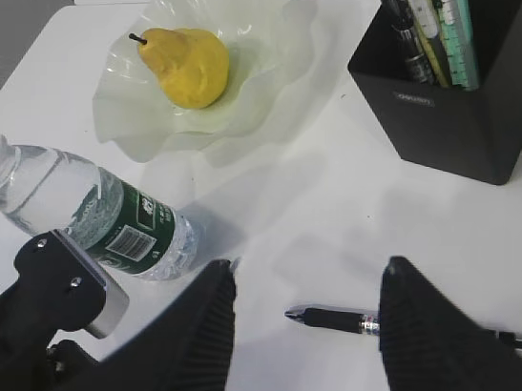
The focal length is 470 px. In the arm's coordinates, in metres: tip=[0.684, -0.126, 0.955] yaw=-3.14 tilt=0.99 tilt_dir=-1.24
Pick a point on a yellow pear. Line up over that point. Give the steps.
Yellow pear: at (185, 64)
Spot straight below the gripper: (438, 351)
Offset right in the image ≈ -0.175 m
Offset up in the image ≈ 0.244 m
Image right, in the arm's axes = (cos(yaw), sin(yaw)) = (cos(-3.14), sin(-3.14)) = (-1.000, -0.002)
Image up, in the arm's axes = (-sin(yaw), cos(yaw)) = (0.002, -1.000)
Move = offset right × image right + offset up × image up = -0.175 × (-1.000, -0.002) + 0.244 × (0.002, -1.000) = (0.175, -0.244) m
Target = tip + move = (0.684, -0.126) + (0.175, -0.244) = (0.859, -0.370) m
Length of the move = √(0.175² + (-0.244)²) = 0.300 m
Lined up before moving (within 0.02 m)? 0.300 ≥ 0.02, so no
